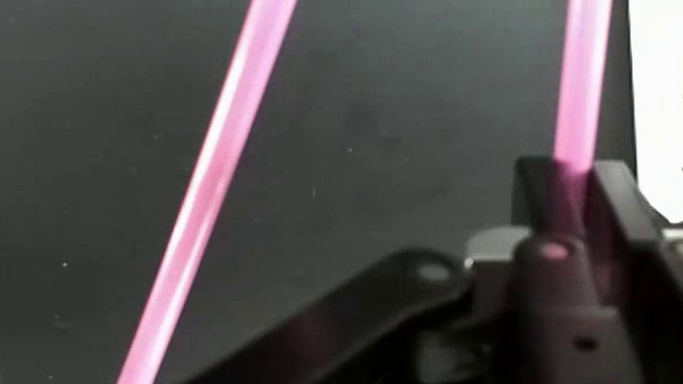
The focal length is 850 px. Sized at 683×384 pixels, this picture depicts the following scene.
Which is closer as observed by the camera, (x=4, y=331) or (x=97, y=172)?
(x=97, y=172)

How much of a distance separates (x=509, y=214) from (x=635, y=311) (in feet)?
1.065

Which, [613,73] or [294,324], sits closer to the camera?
[294,324]

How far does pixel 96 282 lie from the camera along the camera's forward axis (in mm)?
449

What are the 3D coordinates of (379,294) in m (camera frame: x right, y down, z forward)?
(0.005, 0.014, 0.117)

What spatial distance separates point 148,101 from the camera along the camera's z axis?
1.334 feet

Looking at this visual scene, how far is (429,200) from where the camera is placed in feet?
1.471

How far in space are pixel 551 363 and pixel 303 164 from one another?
34.0cm

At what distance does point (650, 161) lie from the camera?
1.442 ft

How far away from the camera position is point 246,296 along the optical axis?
46.3 cm

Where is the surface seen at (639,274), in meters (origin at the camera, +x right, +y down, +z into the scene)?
(0.048, 0.013, 0.134)

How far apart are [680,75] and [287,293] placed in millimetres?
233

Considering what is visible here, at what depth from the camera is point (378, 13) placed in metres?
0.399

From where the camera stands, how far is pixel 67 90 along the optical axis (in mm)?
400

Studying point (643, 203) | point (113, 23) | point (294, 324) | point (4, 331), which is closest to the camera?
point (294, 324)

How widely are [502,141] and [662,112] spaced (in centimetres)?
8.3

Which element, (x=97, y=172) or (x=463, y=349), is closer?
(x=463, y=349)

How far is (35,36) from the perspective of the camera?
1.270 feet

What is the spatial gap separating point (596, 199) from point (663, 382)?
1.74 inches

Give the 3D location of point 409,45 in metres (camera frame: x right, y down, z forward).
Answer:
(0.033, -0.071, 0.408)

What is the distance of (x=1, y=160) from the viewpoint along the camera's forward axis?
41.2 cm

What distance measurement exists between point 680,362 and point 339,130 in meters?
0.314

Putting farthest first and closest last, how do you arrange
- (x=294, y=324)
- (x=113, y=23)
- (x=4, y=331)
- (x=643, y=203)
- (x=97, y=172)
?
1. (x=4, y=331)
2. (x=97, y=172)
3. (x=113, y=23)
4. (x=643, y=203)
5. (x=294, y=324)
